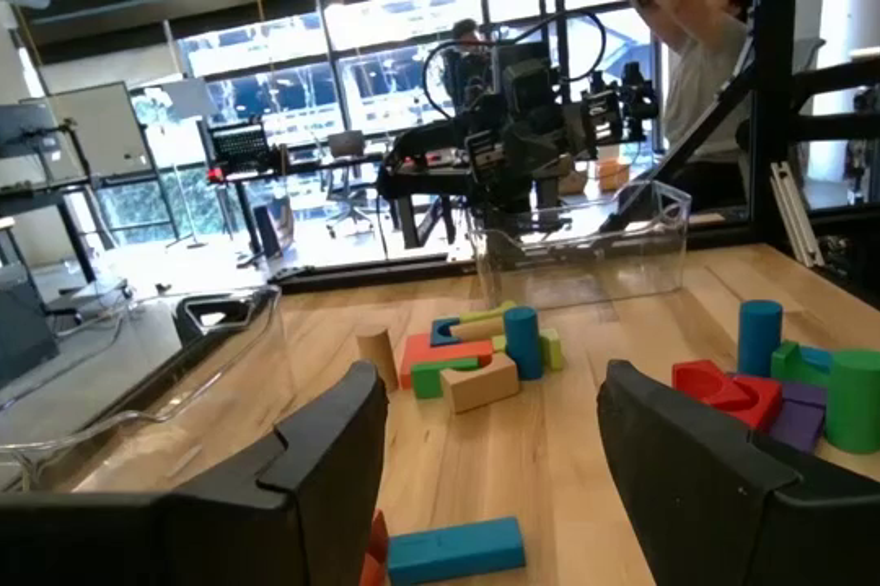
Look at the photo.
Input: For someone opposite the camera, to bring the blue block at pixel (478,547) closer to the green cylinder at pixel (862,367), should I say move it to your left or right?
a: right b: left
Output: b
Input: Which is nearer to bumping into the bottom border of the picture: the blue block at pixel (478,547) or the green cylinder at pixel (862,367)?
a: the blue block b: the green cylinder
Output: a
Input: Gripper yanks the green cylinder at pixel (862,367) sideways, camera view: which way does it go, left or right?
a: left b: right
Output: a
Input: Reading the photo as a north-up map, which of the blue block at pixel (478,547) or the green cylinder at pixel (862,367) would you reach first when walking in from its northern edge?
a: the green cylinder b: the blue block
Output: a
